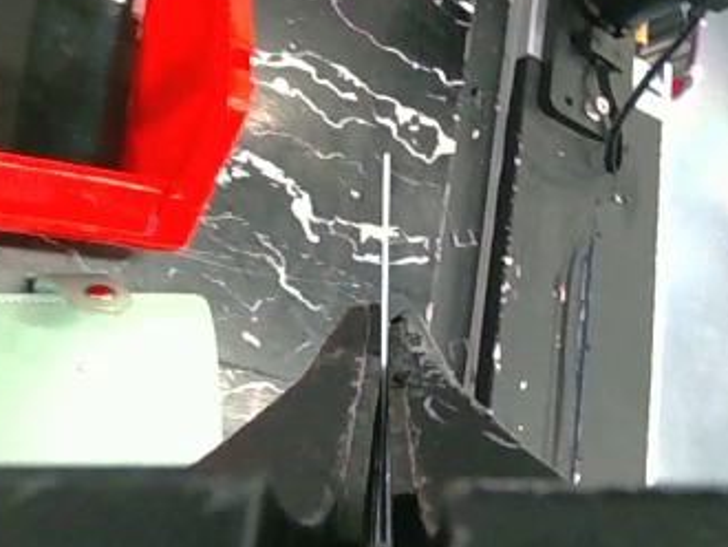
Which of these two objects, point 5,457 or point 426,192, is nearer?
point 5,457

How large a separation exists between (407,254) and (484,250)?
5.7 centimetres

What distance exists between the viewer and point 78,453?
0.303 meters

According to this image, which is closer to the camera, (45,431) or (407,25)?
(45,431)

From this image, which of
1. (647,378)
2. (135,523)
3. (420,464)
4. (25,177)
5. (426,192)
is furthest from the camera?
(647,378)

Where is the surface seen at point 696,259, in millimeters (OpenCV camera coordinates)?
(213, -9, 545)

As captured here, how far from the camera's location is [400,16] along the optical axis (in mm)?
434

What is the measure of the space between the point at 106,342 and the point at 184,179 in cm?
6.6

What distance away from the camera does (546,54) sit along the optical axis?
486 millimetres

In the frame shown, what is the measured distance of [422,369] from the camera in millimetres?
113

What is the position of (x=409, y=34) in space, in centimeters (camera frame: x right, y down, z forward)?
(2.3, -12.3, 43.6)

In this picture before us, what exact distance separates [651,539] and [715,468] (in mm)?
546

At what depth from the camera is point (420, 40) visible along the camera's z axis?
0.439 m

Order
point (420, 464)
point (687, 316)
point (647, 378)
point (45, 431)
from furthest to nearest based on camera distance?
point (687, 316) → point (647, 378) → point (45, 431) → point (420, 464)

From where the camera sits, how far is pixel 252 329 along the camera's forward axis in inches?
14.24

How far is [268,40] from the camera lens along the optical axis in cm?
38.5

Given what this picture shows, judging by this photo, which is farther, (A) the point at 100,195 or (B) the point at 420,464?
(A) the point at 100,195

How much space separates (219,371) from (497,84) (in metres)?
0.230

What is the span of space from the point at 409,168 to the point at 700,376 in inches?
9.57

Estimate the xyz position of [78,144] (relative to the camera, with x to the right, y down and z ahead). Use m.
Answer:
(-0.107, -0.049, 0.323)

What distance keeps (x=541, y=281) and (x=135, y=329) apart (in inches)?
8.96

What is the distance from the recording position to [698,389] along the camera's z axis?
0.526 m

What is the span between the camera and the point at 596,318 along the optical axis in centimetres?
48.0
